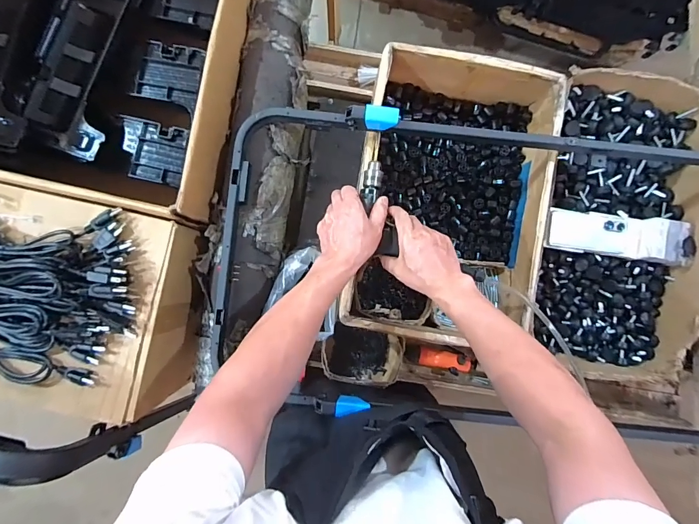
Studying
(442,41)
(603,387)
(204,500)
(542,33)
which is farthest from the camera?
(442,41)

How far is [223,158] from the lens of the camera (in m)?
0.695

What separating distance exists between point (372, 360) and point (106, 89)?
774 millimetres

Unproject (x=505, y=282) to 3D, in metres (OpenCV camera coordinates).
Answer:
(0.322, 0.042, 0.772)

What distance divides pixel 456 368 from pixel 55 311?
77.2 centimetres

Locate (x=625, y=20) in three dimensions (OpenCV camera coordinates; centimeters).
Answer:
(104.4, -91.7, 141.9)

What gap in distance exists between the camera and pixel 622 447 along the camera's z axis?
0.381 meters

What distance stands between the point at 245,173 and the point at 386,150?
0.316m

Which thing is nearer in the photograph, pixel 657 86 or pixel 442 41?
pixel 657 86

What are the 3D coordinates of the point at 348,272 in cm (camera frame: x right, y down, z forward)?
(-0.2, 1.6, 56.2)

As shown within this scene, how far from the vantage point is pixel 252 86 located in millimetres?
664

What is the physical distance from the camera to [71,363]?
62.0 cm

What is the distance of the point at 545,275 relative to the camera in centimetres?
78.8

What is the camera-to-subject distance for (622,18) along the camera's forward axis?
1.424 metres

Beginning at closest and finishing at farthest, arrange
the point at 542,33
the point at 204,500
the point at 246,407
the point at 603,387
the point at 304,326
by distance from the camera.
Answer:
the point at 204,500, the point at 246,407, the point at 304,326, the point at 603,387, the point at 542,33

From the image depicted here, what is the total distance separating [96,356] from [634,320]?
1022 mm

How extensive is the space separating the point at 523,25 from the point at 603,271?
1136 mm

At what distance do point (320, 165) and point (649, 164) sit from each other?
0.702 metres

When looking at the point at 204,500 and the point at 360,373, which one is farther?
the point at 360,373

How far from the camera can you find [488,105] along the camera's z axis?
2.657ft

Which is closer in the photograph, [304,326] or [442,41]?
[304,326]

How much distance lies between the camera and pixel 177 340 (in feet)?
2.312

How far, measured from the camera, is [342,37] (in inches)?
60.72
